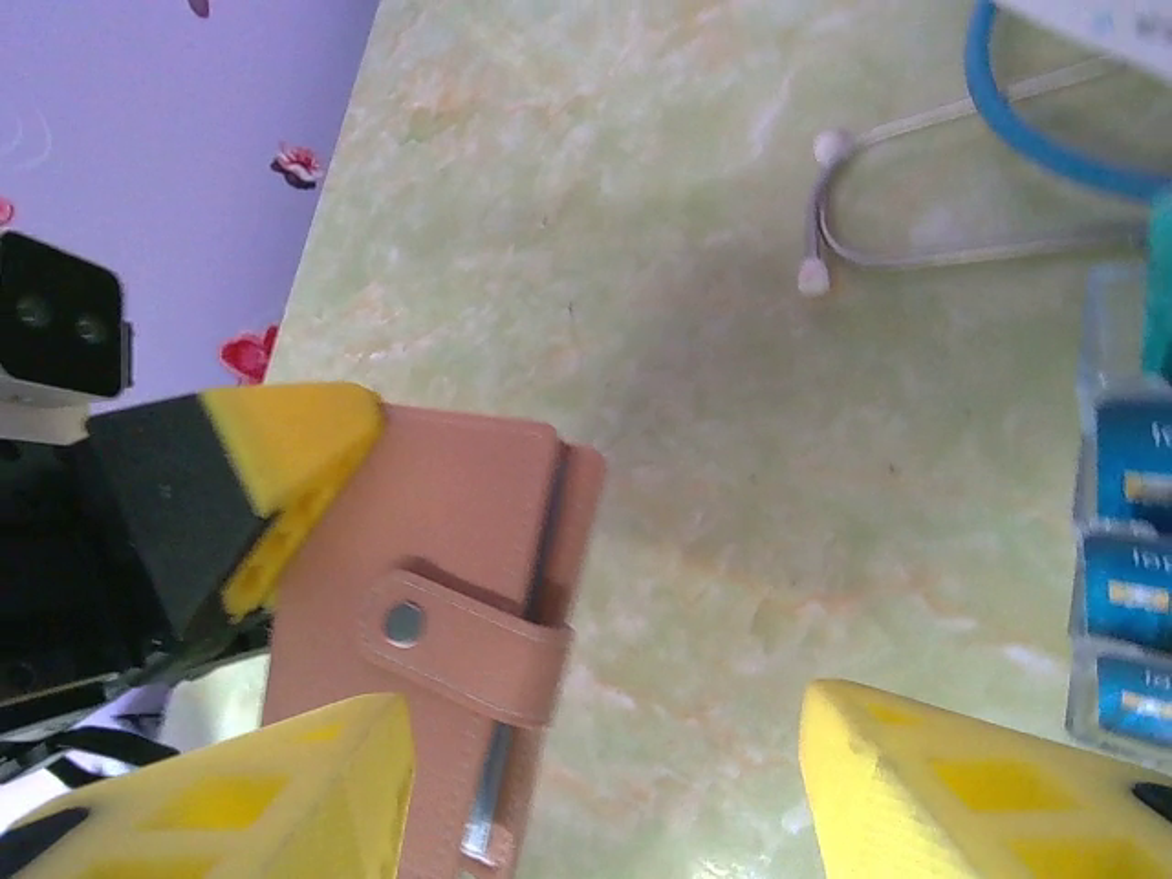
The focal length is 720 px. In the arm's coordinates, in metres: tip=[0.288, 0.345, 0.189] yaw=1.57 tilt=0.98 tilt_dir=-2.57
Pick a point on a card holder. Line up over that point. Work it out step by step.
Card holder: at (429, 590)
Spot straight below the gripper: (961, 695)
Gap right in the image ≈ -0.073 m
Gap up in the image ≈ 0.026 m
Image right, in the arm's axes = (cos(yaw), sin(yaw)) = (cos(1.57), sin(1.57)) = (0.001, 1.000)
Image up, in the arm's axes = (-sin(yaw), cos(yaw)) = (-1.000, 0.001)
Move = gap right × image right + gap up × image up = -0.073 × (0.001, 1.000) + 0.026 × (-1.000, 0.001) = (-0.026, -0.073) m
New position = tip + move = (0.288, 0.345) + (-0.026, -0.073) = (0.262, 0.272) m
Distance to move = √((-0.026)² + (-0.073)²) = 0.077 m
Lined up to begin with (within 0.02 m)? 0.077 ≥ 0.02, so no
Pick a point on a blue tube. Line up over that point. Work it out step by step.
Blue tube: at (1121, 182)
Spot straight below the gripper: (961, 695)
Gap right in the image ≈ 0.075 m
Gap up in the image ≈ 0.142 m
Image right, in the arm's axes = (cos(yaw), sin(yaw)) = (cos(1.57), sin(1.57)) = (0.001, 1.000)
Image up, in the arm's axes = (-sin(yaw), cos(yaw)) = (-1.000, 0.001)
Move = gap right × image right + gap up × image up = 0.075 × (0.001, 1.000) + 0.142 × (-1.000, 0.001) = (-0.142, 0.075) m
New position = tip + move = (0.288, 0.345) + (-0.142, 0.075) = (0.146, 0.420) m
Distance to move = √((-0.142)² + 0.075²) = 0.161 m
Lined up to begin with (within 0.02 m)? 0.161 ≥ 0.02, so no
